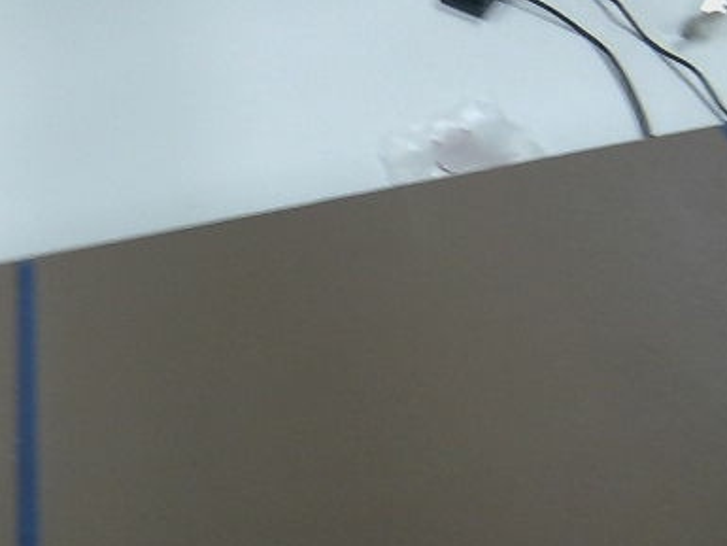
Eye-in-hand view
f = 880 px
Measured in 3D, the distance from point column 440, row 16 to point column 78, row 95 is 10.5 in.
Looking through the camera, point column 78, row 95 is about 23.6 in away.
Going straight from point column 367, row 121 to point column 318, row 261 covers 6.9 in.
Point column 367, row 121 sits 22.6 in from the camera.
